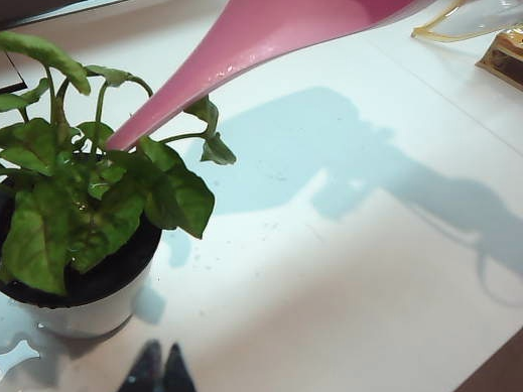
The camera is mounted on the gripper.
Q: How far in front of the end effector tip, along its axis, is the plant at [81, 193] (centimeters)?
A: The approach-axis offset between the TCP and the plant at [81, 193] is 16.0cm.
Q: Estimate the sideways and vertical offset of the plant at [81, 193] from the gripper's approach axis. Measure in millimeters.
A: The alignment correction needed for the plant at [81, 193] in the gripper frame is 66mm left and 56mm down.
